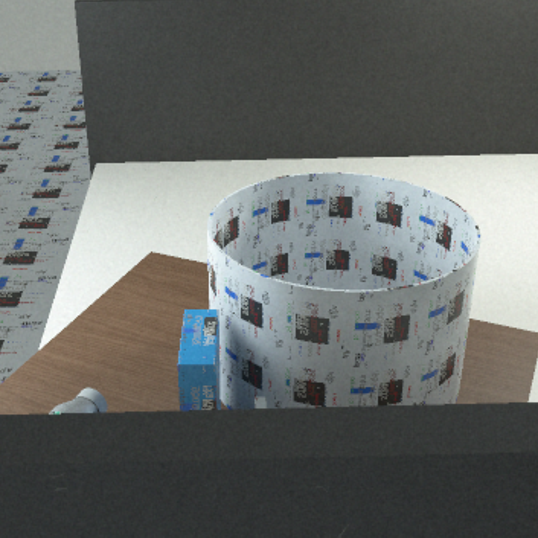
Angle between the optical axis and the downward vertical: 61 deg
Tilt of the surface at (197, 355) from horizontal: 0 deg
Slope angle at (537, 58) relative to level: 90 deg
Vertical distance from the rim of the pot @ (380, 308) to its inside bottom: 6.2 inches
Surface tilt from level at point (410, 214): 90 deg
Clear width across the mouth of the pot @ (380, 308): 9.6 inches
